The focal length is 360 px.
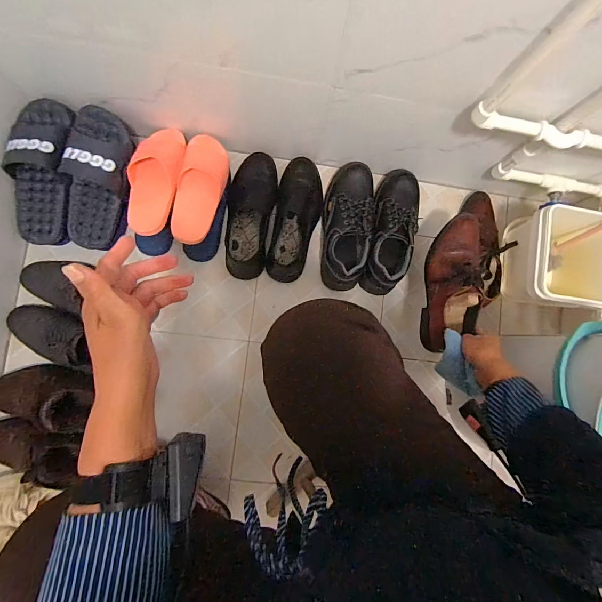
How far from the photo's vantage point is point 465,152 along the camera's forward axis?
0.81 metres

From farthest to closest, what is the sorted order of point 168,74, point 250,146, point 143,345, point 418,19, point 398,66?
1. point 250,146
2. point 168,74
3. point 398,66
4. point 418,19
5. point 143,345

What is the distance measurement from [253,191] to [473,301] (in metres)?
0.52

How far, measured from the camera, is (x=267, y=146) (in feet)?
2.73

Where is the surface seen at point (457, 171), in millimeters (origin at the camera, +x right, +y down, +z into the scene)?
(379, -314, 846)

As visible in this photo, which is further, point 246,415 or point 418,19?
point 246,415

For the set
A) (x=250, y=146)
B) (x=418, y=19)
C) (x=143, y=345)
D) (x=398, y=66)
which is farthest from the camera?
(x=250, y=146)

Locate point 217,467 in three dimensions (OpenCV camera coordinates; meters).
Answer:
(-0.180, 0.360, 0.801)

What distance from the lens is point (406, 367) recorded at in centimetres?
85.3

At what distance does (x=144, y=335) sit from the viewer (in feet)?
1.08

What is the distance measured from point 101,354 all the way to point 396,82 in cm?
61.6

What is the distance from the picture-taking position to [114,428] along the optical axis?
1.012 feet

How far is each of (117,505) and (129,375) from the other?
0.10 meters

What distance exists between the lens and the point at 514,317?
870 millimetres

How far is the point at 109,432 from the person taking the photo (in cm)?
30.8

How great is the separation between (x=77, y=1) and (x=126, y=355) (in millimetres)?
707

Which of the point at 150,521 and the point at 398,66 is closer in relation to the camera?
the point at 150,521

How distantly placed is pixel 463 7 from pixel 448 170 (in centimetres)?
41.6

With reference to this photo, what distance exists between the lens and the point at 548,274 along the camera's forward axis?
33.22 inches

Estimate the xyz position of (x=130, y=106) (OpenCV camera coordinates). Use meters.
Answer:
(-0.362, -0.416, 0.767)

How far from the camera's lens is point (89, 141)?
2.299ft

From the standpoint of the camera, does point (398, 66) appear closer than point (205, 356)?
Yes

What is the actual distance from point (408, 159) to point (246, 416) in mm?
700
